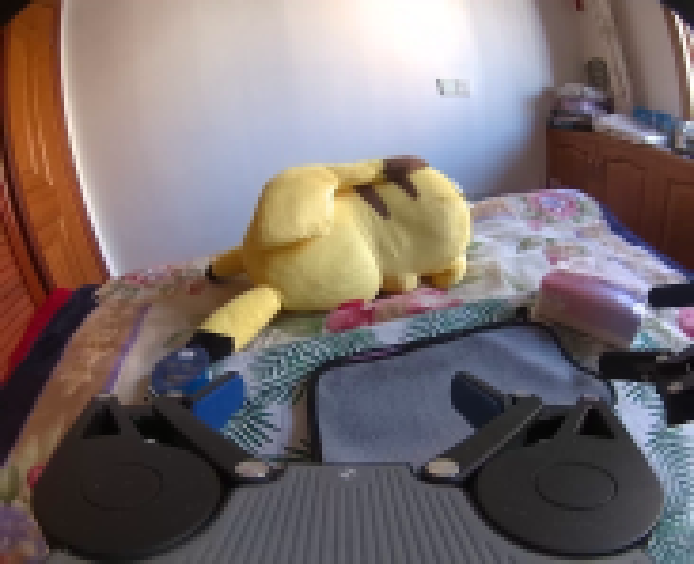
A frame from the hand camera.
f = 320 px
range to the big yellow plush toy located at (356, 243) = 469mm
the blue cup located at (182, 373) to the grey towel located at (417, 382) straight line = 236mm
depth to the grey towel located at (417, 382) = 317mm
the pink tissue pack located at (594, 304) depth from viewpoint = 313mm
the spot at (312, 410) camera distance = 298mm
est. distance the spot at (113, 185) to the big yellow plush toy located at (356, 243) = 1470mm
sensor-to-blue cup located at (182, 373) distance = 282mm
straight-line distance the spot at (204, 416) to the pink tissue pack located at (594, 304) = 412mm
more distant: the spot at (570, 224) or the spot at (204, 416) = The spot at (570, 224)
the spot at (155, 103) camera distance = 1058mm
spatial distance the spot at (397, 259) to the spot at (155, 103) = 1388mm
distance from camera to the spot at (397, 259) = 492mm
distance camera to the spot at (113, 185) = 1197mm
